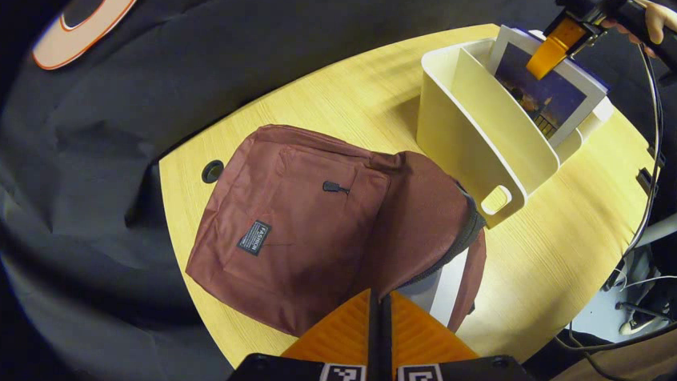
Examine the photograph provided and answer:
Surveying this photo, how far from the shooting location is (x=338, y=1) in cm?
33.3

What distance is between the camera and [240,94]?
1.500 ft

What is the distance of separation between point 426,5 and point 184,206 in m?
0.69

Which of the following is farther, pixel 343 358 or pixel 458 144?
pixel 458 144

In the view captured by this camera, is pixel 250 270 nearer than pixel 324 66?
Yes

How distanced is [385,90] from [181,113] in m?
0.41

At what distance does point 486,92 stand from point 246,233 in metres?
0.40

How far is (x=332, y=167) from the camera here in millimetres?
344

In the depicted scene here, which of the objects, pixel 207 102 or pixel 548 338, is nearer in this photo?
pixel 548 338

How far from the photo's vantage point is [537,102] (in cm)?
24.4

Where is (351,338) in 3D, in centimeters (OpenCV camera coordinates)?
(0.4, 7.3, 9.5)

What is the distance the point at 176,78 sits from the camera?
33.0cm

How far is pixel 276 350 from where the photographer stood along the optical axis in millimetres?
301

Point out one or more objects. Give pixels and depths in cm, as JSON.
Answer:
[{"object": "wooden table", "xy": [565, 245], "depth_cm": 29.1}, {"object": "maroon schoolbag", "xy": [293, 229], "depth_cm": 32.7}, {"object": "bookshelf", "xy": [477, 133], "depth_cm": 25.3}]

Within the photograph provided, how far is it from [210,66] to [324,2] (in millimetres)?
228

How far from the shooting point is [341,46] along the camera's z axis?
47.0 cm

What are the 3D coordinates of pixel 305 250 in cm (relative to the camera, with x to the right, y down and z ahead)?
(-4.4, 8.6, 31.7)

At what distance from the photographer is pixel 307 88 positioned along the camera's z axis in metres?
0.50
